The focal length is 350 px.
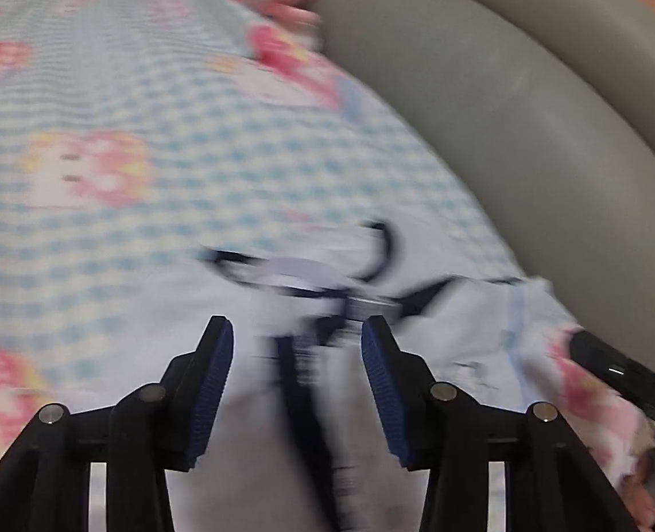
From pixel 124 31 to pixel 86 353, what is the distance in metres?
0.509

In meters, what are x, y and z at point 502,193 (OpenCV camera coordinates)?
(0.246, -0.096, 0.448)

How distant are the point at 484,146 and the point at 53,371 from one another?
54.8 cm

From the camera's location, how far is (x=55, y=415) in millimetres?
59

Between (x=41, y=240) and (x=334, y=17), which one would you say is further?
(x=334, y=17)

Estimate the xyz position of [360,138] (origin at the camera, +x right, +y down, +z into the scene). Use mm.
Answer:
(40, -148, 393)

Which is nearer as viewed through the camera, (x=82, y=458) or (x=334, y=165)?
(x=82, y=458)

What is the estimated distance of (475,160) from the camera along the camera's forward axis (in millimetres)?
460

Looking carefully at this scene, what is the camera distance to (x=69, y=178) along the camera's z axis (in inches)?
10.74

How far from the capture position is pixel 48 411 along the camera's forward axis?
0.059 metres

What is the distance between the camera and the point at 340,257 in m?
0.277

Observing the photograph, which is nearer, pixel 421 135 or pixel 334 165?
pixel 334 165

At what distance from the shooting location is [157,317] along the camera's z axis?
0.683 ft

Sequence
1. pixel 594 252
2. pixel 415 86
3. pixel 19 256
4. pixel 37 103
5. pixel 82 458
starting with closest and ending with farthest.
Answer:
pixel 82 458 → pixel 19 256 → pixel 37 103 → pixel 594 252 → pixel 415 86

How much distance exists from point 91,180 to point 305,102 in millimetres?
260

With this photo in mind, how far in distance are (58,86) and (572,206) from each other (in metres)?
0.712

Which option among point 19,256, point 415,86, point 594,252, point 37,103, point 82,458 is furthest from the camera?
point 415,86

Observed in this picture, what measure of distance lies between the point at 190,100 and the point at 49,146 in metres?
0.175

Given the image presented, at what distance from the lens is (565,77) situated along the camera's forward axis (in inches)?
15.30

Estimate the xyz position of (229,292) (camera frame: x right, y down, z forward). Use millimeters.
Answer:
(-59, 17, 209)

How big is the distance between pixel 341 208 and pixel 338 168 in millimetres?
47

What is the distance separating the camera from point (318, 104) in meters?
0.402

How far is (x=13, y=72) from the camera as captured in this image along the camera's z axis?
1.002 ft
